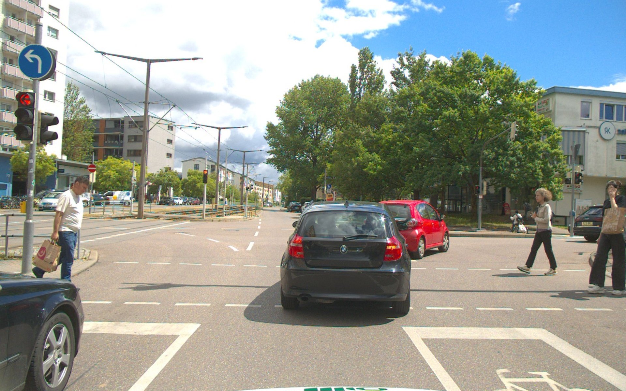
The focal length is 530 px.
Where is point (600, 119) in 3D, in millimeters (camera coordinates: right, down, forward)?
(23098, -5665, 43139)

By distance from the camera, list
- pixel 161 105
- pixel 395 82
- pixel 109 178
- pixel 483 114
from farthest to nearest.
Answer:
pixel 109 178 → pixel 395 82 → pixel 483 114 → pixel 161 105

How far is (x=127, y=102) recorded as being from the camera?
33.0 metres

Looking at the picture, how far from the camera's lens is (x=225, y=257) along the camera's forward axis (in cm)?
1269

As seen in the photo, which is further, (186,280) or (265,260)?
(265,260)

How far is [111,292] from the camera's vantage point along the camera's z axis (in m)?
8.06

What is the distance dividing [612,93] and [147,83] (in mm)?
36276

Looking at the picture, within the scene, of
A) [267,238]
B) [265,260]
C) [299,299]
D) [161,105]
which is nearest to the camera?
[299,299]

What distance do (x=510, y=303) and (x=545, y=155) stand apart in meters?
33.0

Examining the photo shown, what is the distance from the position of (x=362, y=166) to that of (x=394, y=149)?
153 inches

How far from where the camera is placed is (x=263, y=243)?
16987 mm

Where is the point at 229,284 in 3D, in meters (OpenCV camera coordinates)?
(-1.51, 1.50, 8.94)

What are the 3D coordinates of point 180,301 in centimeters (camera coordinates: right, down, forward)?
(-196, 148, 749)

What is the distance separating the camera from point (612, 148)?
4315 cm

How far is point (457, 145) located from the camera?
1429 inches

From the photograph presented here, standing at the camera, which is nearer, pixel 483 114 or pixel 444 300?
pixel 444 300

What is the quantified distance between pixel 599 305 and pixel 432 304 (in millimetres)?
2478

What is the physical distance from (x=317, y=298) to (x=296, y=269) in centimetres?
41

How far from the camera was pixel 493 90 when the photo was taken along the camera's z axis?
36.9m

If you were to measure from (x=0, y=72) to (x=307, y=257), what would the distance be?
70883 mm

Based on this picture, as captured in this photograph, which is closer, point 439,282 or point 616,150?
point 439,282

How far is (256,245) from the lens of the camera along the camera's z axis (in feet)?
53.8

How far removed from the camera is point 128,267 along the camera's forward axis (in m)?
10.6
